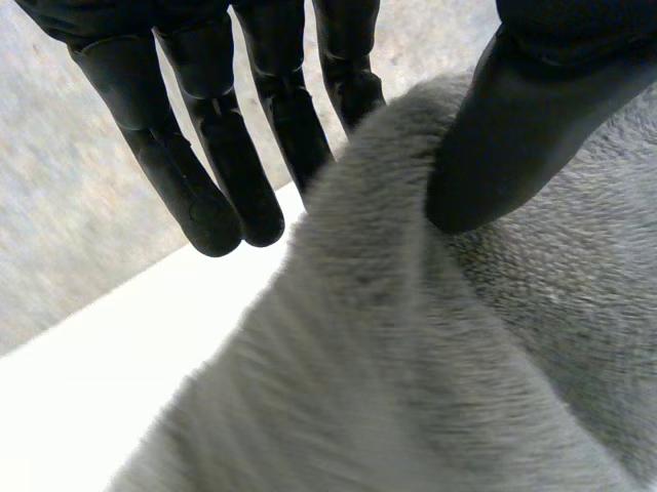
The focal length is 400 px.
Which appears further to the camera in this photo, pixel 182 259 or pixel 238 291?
pixel 182 259

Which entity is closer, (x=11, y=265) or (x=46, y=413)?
(x=46, y=413)

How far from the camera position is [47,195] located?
0.531 meters

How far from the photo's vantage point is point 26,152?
1.665 feet

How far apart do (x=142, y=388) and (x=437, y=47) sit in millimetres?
828

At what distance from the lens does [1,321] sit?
0.535m

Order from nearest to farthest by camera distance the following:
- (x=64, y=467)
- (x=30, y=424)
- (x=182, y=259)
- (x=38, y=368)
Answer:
1. (x=64, y=467)
2. (x=30, y=424)
3. (x=38, y=368)
4. (x=182, y=259)

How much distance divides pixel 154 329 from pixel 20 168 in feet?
0.904

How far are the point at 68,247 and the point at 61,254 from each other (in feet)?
0.044

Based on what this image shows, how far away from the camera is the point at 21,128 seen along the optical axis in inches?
19.66

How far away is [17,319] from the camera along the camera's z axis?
0.545 meters

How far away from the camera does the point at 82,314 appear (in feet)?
1.879

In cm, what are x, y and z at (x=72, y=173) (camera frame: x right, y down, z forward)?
(-34.8, -10.3, 54.1)

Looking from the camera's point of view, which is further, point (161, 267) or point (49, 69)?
point (161, 267)

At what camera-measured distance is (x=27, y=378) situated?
481 mm

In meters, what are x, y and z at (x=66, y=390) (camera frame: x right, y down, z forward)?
(-0.285, 0.153, 0.432)

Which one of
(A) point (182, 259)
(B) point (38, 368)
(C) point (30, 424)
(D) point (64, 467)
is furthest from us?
(A) point (182, 259)

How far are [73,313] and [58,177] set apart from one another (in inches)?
7.68

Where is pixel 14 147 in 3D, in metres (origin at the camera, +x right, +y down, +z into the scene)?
(-0.395, -0.129, 0.500)

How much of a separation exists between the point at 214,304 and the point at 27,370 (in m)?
0.258

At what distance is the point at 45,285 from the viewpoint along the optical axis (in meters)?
0.554

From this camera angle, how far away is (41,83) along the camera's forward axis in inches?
19.67

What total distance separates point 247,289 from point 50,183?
12.20 inches
